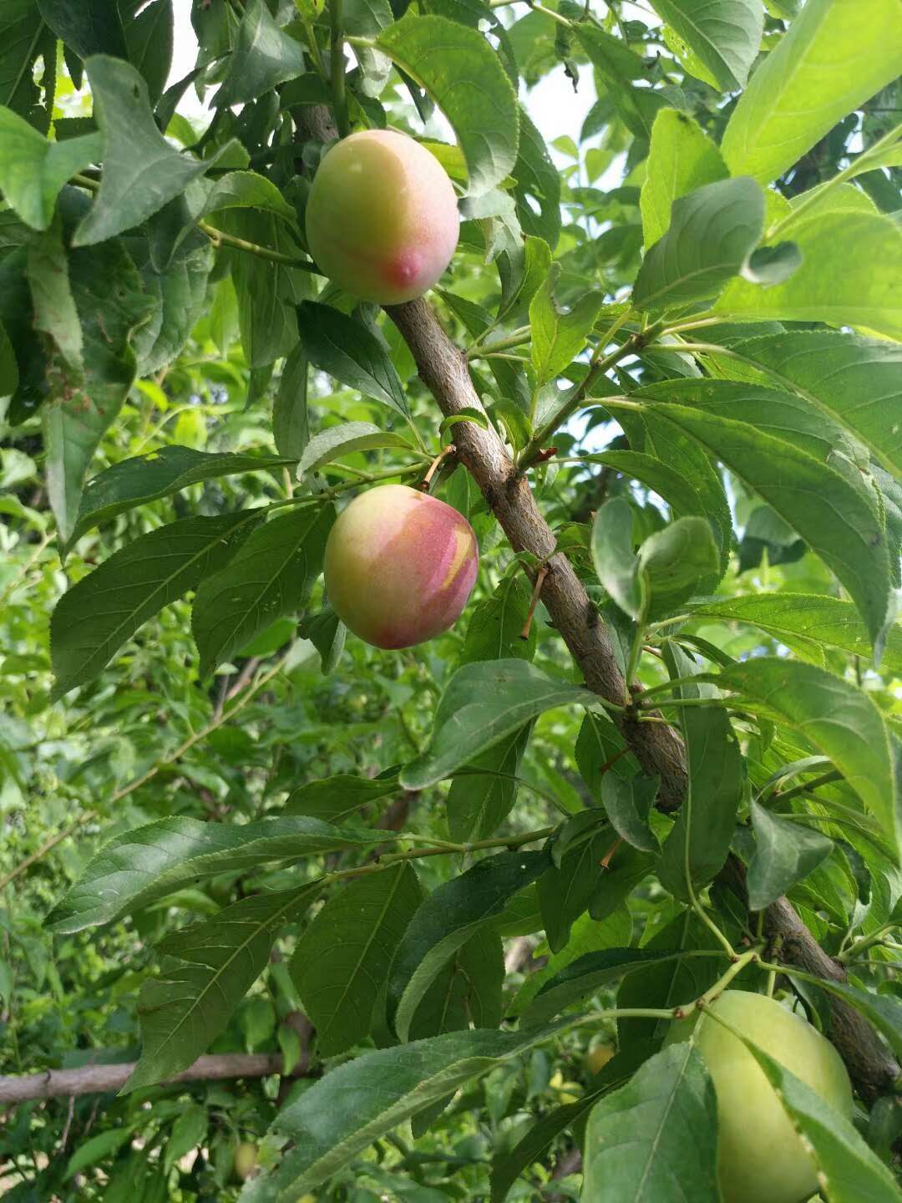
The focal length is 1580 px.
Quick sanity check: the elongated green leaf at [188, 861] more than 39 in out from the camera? nope
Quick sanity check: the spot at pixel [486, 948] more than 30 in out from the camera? nope
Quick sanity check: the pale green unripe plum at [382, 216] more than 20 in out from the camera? nope
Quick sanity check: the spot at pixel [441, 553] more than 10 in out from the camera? yep
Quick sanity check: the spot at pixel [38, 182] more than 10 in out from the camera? yep
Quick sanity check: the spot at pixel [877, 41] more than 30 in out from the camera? nope
